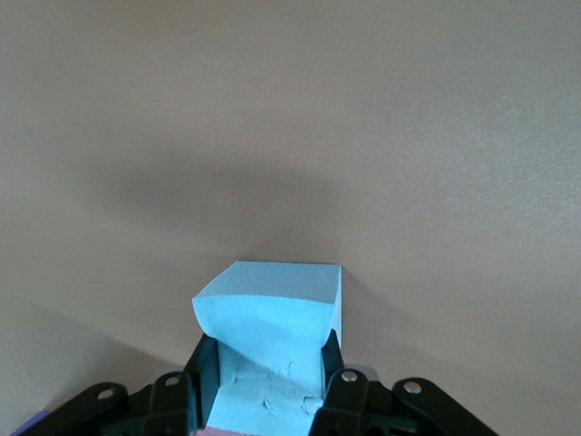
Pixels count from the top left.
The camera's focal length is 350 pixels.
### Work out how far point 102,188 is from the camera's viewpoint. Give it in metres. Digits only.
0.21

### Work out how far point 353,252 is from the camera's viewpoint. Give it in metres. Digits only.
0.19

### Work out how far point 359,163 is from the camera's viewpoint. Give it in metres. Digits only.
0.18

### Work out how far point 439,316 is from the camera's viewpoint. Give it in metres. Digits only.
0.19

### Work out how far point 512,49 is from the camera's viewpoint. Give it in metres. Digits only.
0.17

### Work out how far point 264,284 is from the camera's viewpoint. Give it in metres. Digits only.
0.15

